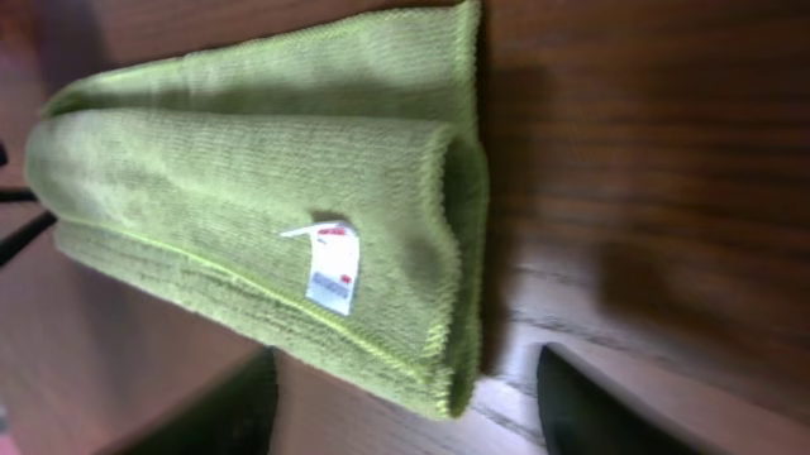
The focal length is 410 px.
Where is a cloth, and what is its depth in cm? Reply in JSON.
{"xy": [209, 149], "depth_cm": 14.9}
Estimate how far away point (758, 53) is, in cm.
7.9
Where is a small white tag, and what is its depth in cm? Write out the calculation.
Pixel: (333, 235)
Opposite edges: (314, 224), (350, 309)
Size in the image = sqrt((350 - 314)^2 + (309 - 224)^2) = 92 px
Physical size: about 3.1 cm
Depth = focal length * physical size / size in the image = 410 * 3.1 / 92 = 13.8 cm
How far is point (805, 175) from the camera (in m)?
0.078
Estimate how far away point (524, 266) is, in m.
0.115
